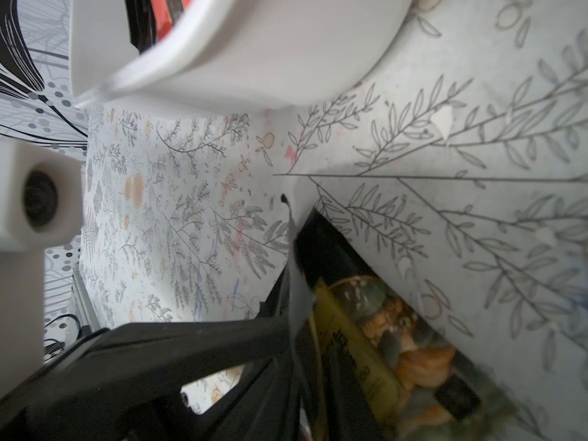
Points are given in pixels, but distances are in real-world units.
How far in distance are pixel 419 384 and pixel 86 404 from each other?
9.9 cm

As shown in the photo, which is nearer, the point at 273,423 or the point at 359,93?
the point at 273,423

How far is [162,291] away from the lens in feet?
0.796

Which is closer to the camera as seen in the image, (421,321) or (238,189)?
(421,321)

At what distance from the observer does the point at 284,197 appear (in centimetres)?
12.8

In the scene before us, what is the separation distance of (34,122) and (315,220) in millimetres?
695

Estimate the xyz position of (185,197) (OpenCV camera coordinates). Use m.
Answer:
(-0.088, -0.017, 0.211)

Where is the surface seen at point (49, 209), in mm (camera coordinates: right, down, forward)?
(-88, -4, 97)

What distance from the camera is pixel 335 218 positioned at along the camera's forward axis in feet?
0.346

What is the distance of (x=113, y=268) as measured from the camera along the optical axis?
37.3 centimetres

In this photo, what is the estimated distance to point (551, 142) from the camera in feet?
0.192

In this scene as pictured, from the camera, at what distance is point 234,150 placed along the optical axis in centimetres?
16.2

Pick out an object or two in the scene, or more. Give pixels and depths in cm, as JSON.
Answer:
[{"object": "orange-labelled tea bag", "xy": [384, 335], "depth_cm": 8.6}]

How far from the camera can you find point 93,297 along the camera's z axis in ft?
1.526

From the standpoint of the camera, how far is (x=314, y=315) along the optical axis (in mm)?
103

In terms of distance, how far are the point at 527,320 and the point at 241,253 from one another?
132mm

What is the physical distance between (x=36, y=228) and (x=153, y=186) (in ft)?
0.608

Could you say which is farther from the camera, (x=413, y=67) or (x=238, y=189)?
(x=238, y=189)
